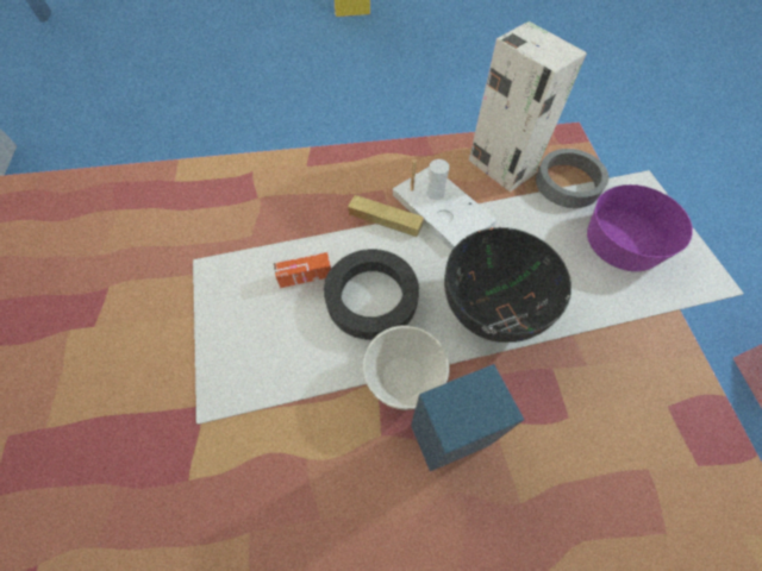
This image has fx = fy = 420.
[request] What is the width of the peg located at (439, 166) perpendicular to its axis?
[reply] 2.5 cm.
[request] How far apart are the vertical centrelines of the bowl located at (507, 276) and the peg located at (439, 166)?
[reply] 18.3 cm.
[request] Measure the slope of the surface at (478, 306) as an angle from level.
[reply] 0 deg.
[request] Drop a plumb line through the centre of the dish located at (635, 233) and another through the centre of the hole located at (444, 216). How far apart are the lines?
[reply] 24.5 cm.
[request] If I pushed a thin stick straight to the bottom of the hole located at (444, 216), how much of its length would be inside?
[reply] 0.4 cm.
